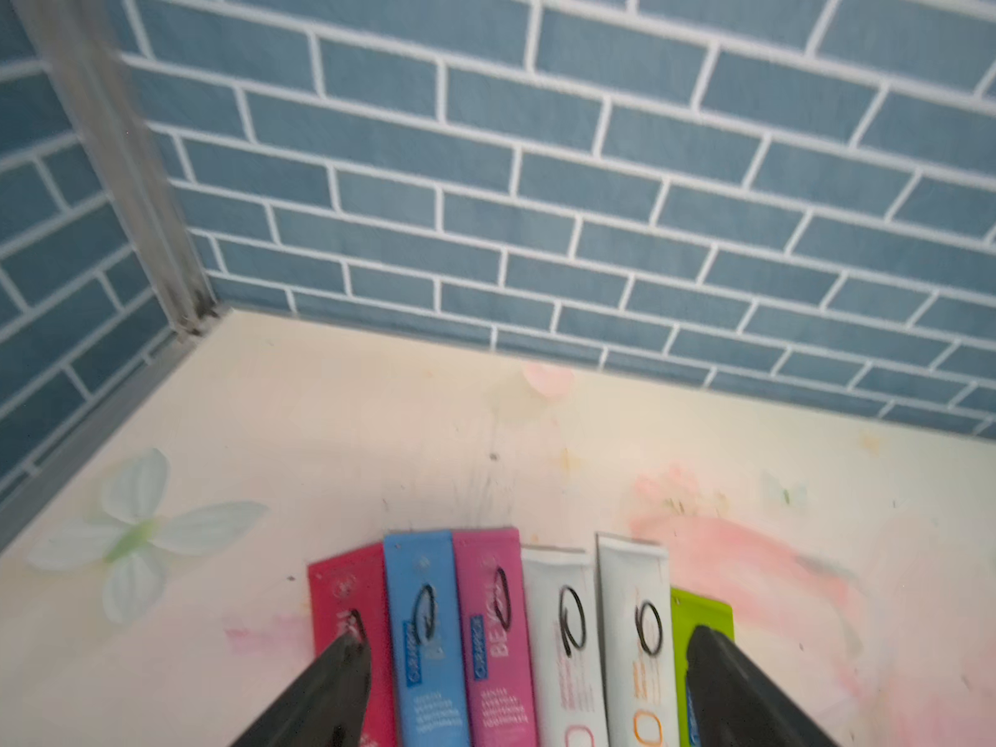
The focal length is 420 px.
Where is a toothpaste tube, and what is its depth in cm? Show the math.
Pixel: (497, 665)
Edges: (463, 642), (527, 636)
Span in the image = sqrt((527 - 463)^2 + (642 - 636)^2) = 64 px
Actual span ≈ 3.5 cm
Distance = focal length * actual span / span in the image = 420 * 3.5 / 64 = 23.0 cm
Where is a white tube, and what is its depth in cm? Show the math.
Pixel: (634, 564)
Edges: (604, 642), (671, 638)
Span in the image = sqrt((671 - 604)^2 + (642 - 638)^2) = 67 px
Actual span ≈ 4.2 cm
Distance = focal length * actual span / span in the image = 420 * 4.2 / 67 = 26.3 cm
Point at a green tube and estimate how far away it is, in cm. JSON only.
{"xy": [696, 610], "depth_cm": 27.2}
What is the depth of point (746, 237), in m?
0.376
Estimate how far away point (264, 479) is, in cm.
29.0
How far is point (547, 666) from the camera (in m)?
0.223
